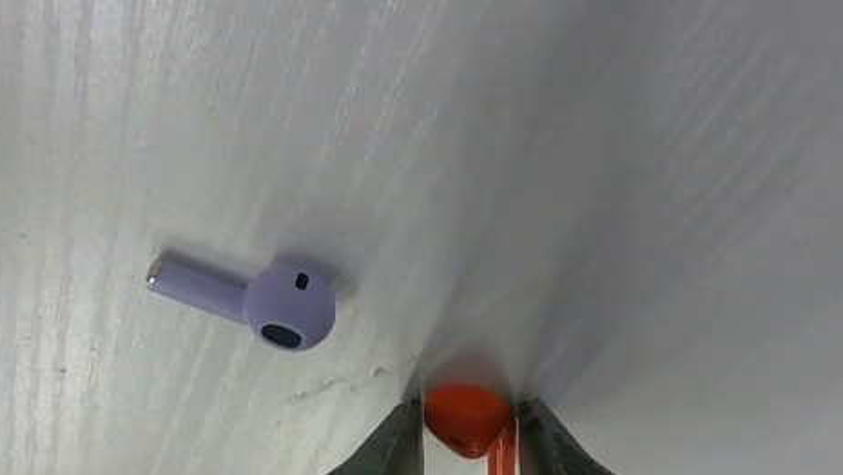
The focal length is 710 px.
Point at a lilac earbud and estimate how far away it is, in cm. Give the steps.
Location: (285, 305)
Edge pixels: (178, 256), (333, 326)
Size in pixels = sqrt((333 - 178)^2 + (326 - 256)^2) = 170 px
True size: about 3.0 cm
Depth = focal length * true size / size in pixels = 710 * 3.0 / 170 = 12.5 cm
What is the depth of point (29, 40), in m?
0.098
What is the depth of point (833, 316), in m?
0.135
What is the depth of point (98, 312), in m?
0.130
